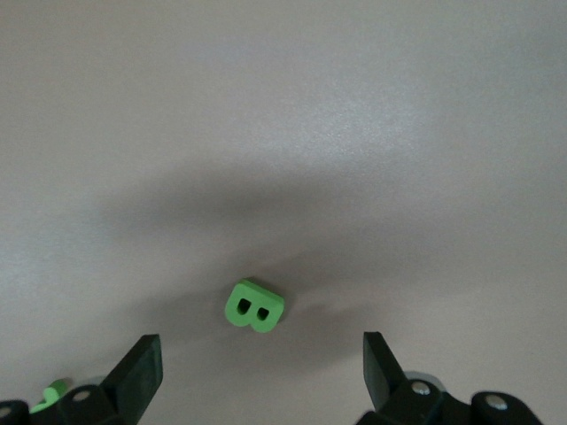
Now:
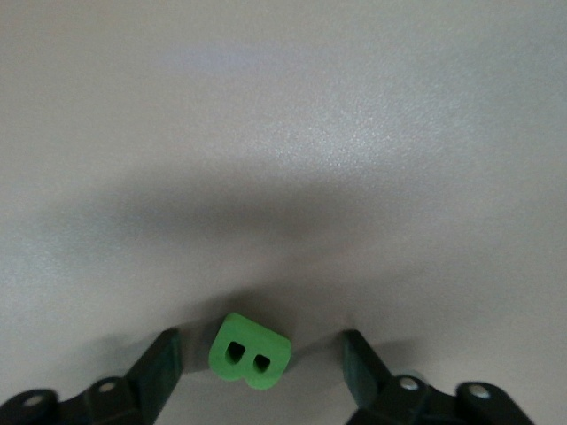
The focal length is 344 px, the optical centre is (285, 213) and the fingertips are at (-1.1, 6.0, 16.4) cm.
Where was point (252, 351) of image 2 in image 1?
[256, 305]
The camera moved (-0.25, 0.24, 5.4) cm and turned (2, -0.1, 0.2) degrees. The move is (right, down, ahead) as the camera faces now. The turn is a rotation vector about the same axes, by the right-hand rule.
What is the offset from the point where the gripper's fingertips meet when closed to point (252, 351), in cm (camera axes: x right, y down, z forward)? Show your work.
Match in image 1: (256, 305)
Lens distortion: small
Without the rotation = (256, 305) rotated by (-2, 0.1, -0.2) degrees = (257, 318)
Disparity in y = 318 − 351 = -33 px
Pixels from centre = 318 − 213 = 105 px
Depth = (focal length × move down − pixels from centre × move ahead) / disparity = (344 × 0.24 − 105 × 5.4) / (-33) = (82.56 − 567) / (-33) = -484.44 / (-33) = 14.7 cm
Right of the camera = (x − centre x) × depth / focal length = (252 − 285) × 14.7 / 344 = -1.4 cm
Down from the camera = (y − centre y) × depth / focal length = (351 − 213) × 14.7 / 344 = 5.9 cm
Offset = (right, down, depth) − fingertips = (-1.4, 5.9, 14.7) − (-1.1, 6.0, 16.4) = (-0.3, -0.1, -1.7) cm
Between the fingers? yes
